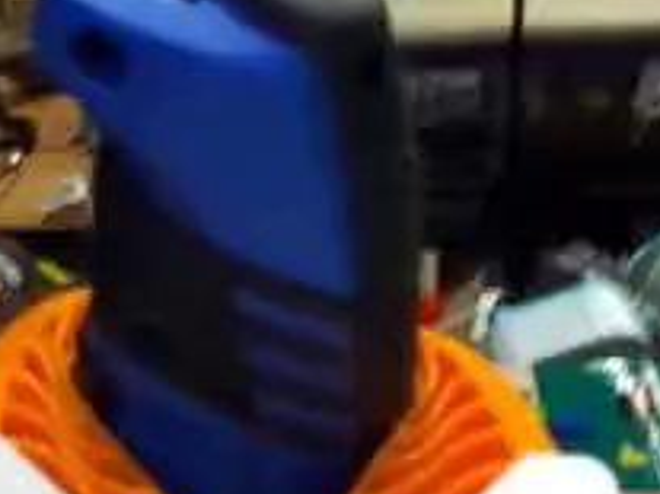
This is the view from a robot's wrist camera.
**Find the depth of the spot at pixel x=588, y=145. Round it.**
2.5 m.

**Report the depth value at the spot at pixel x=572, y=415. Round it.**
0.9 m.

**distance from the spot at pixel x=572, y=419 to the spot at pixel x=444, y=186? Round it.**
1.9 m.

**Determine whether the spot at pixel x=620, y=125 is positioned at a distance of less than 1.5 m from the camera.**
No.

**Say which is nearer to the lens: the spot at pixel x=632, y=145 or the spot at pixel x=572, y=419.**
The spot at pixel x=572, y=419.

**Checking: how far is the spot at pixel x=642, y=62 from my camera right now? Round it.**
2.3 m.

